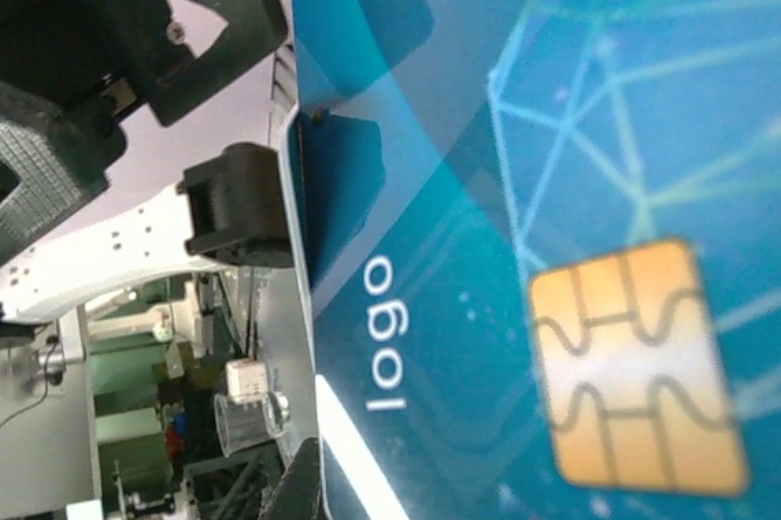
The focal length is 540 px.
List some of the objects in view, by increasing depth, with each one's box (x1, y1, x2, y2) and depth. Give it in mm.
clear plastic cup: [214, 393, 290, 457], 783 mm
white box: [225, 359, 269, 404], 856 mm

